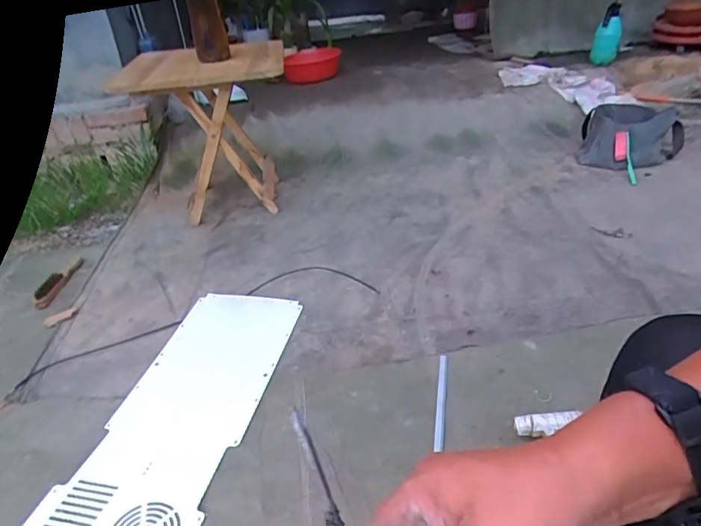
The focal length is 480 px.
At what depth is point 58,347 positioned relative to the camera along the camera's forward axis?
1.13 metres

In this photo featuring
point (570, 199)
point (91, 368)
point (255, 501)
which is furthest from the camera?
point (570, 199)

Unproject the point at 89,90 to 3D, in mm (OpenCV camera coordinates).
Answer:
(-998, -658, 1835)

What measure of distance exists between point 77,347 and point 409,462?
816 millimetres

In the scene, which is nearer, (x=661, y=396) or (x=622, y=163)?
(x=661, y=396)

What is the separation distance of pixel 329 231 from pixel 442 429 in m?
0.79

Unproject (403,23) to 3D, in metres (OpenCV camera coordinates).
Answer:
(0.263, -1.179, 2.364)

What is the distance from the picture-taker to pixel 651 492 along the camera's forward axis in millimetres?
258

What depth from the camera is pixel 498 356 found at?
100.1cm

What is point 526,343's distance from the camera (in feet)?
3.38

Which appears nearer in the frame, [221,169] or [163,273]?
[163,273]

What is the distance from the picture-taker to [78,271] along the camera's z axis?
4.627ft

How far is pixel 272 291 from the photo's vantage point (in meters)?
1.27

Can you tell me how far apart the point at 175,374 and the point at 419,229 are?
82.8 centimetres

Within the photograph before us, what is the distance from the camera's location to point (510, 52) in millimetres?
2215

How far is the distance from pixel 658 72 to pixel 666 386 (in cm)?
207.1

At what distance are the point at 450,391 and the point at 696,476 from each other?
0.69 metres

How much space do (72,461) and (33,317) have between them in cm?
53.7

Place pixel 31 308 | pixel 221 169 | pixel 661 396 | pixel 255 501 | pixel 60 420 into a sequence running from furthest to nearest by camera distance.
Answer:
pixel 221 169 → pixel 31 308 → pixel 60 420 → pixel 255 501 → pixel 661 396

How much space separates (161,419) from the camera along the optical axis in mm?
932

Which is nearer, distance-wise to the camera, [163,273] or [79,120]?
[163,273]

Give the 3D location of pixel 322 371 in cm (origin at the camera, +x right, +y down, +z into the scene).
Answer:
(-6.0, 23.2, 102.7)

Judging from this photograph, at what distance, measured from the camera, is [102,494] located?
0.81 m
